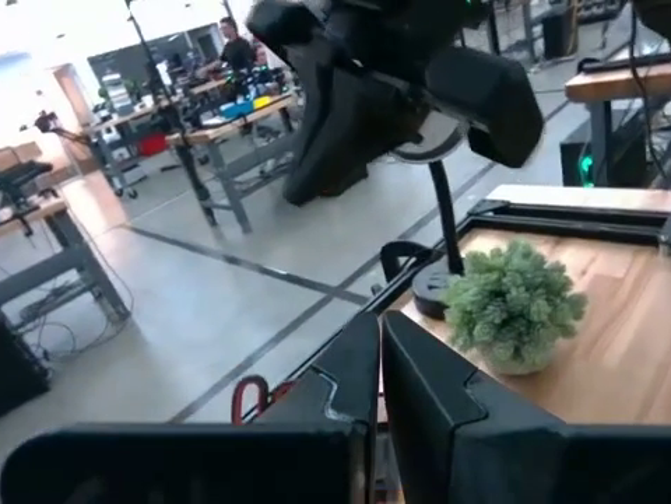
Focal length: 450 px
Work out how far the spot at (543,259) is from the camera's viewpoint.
464 mm
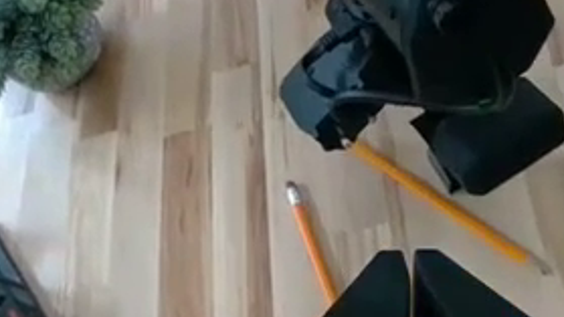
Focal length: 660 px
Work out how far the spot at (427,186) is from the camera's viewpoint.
441 mm
